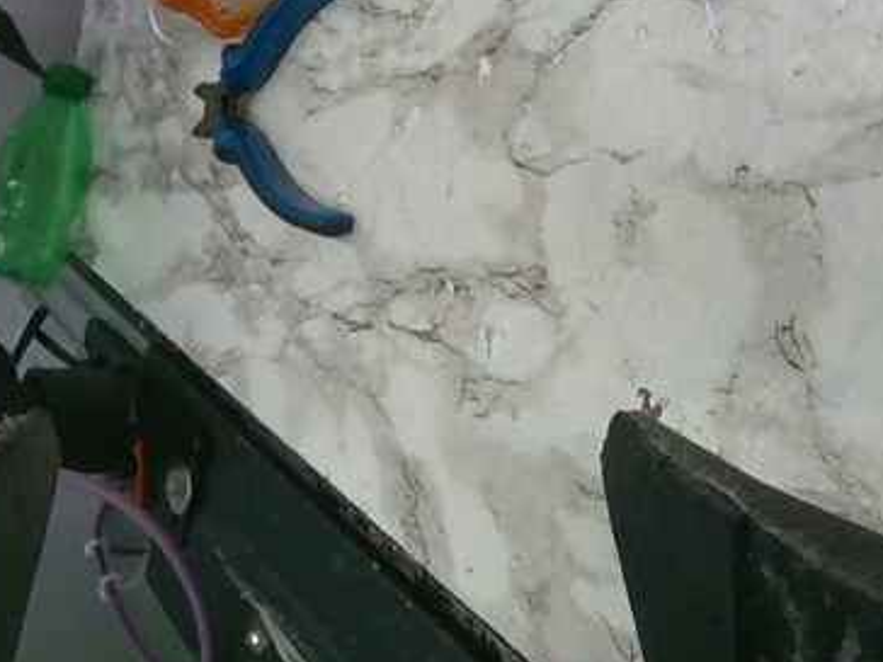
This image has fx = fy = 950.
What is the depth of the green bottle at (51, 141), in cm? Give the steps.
Actual size: about 15.6 cm
Endpoints: (17, 279), (70, 67)
Size in the image = sqrt((70 - 17)^2 + (279 - 67)^2) = 219 px
Depth = focal length * actual size / size in the image = 950 * 15.6 / 219 = 67.7 cm
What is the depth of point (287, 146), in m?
0.440
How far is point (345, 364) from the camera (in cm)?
39.2
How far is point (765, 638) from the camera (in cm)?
8.9
